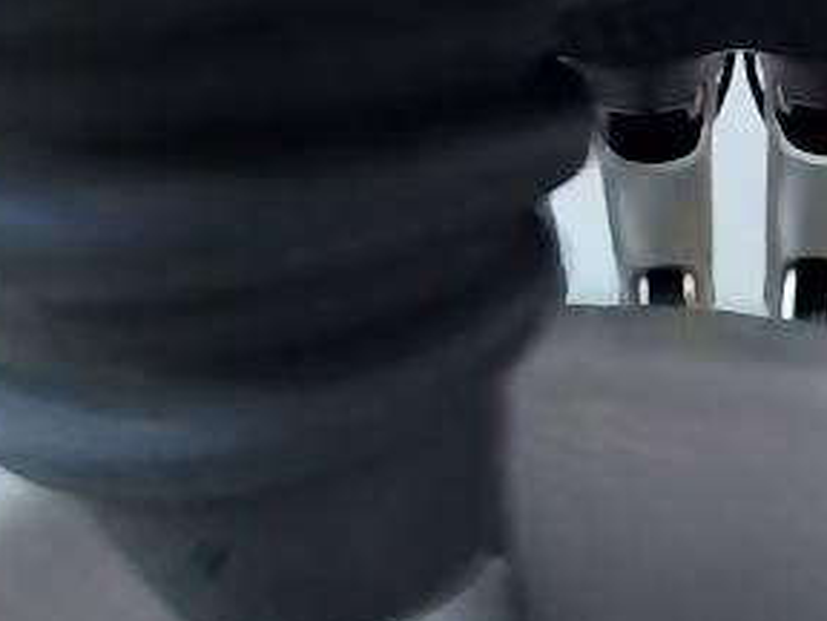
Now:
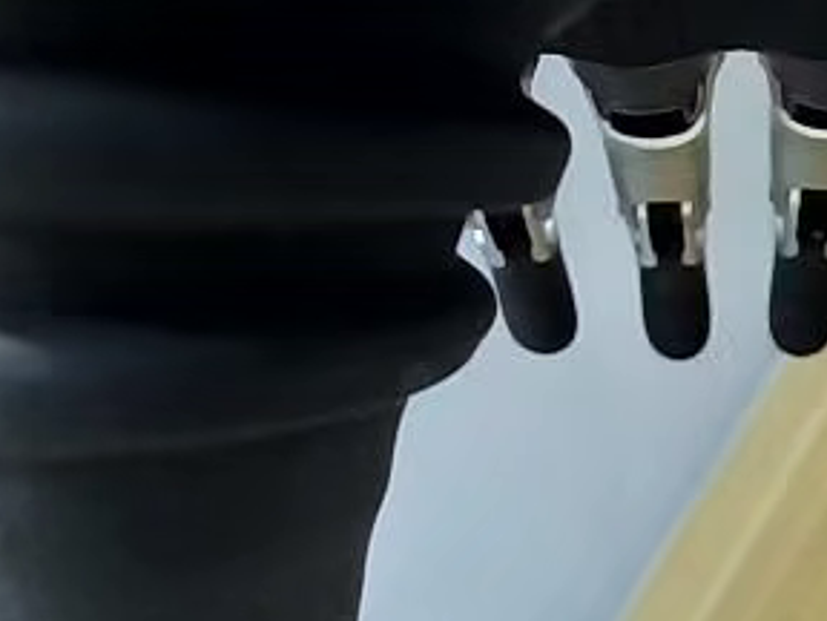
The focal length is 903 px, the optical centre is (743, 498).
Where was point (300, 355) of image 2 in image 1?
on the gripper
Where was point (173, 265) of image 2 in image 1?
on the gripper
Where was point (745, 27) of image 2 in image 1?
on the gripper
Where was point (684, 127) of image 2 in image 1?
on the gripper
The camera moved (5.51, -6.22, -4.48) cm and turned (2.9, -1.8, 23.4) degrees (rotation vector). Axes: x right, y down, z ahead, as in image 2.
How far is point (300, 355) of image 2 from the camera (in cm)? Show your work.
In image 1: it moves with the camera, so can't triangulate
Depth ≈ 5.4 cm
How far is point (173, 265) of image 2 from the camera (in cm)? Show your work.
In image 1: it moves with the camera, so can't triangulate
Depth ≈ 4.9 cm
